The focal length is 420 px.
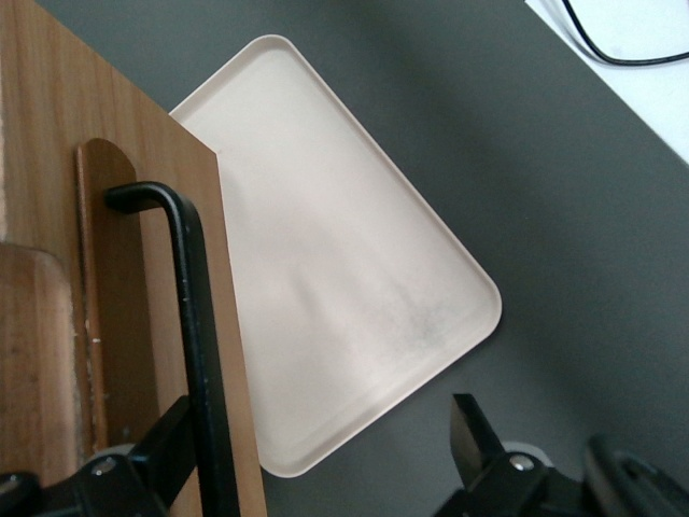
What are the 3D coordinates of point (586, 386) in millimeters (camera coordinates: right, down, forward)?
(198, 107, 345)

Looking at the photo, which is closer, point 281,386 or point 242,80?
point 281,386

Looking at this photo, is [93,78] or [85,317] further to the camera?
[93,78]

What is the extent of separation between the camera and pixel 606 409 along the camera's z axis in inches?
13.38

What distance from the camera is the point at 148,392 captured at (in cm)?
15.2

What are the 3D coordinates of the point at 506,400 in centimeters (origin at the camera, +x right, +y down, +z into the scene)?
(13.5, 12.2, 35.6)

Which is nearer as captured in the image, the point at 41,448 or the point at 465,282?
the point at 41,448

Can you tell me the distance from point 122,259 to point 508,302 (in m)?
0.311

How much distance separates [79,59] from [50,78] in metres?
0.021

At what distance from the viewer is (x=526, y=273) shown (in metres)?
0.365

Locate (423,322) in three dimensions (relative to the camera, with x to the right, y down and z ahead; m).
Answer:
(0.067, 0.058, 0.377)

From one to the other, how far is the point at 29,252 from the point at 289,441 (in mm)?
317

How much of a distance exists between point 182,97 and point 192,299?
401 mm

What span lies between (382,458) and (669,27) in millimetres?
462

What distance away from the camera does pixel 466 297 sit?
372 mm

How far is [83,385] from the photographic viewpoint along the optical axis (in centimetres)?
12.8

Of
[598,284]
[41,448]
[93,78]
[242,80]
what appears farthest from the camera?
[242,80]

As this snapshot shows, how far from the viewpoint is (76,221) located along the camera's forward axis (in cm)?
14.1

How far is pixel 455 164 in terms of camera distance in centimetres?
38.8

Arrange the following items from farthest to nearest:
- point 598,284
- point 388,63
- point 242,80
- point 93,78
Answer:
1. point 242,80
2. point 388,63
3. point 598,284
4. point 93,78

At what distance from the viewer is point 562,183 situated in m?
0.367

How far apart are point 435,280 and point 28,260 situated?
30.9cm

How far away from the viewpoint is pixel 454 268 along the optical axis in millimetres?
377
